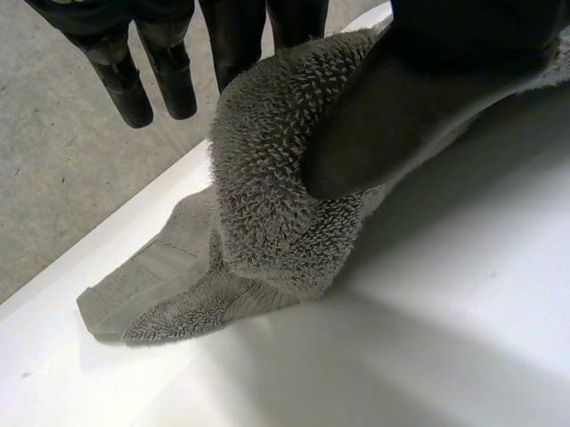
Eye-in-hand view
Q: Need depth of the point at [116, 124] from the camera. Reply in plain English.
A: The estimated depth of the point at [116, 124] from the camera is 0.657 m.
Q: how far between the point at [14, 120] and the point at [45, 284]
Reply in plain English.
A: The distance of the point at [14, 120] from the point at [45, 284] is about 0.278 m.
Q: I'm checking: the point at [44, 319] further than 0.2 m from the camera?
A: Yes.
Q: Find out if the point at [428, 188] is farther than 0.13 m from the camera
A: Yes.
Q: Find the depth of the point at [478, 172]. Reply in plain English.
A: Seen from the camera, the point at [478, 172] lies at a depth of 0.210 m.
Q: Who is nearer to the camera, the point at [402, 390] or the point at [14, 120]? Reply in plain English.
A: Comparing the point at [402, 390] and the point at [14, 120], the smaller distance from the camera belongs to the point at [402, 390].
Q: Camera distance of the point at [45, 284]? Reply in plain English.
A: The camera sees the point at [45, 284] at a depth of 0.524 m.
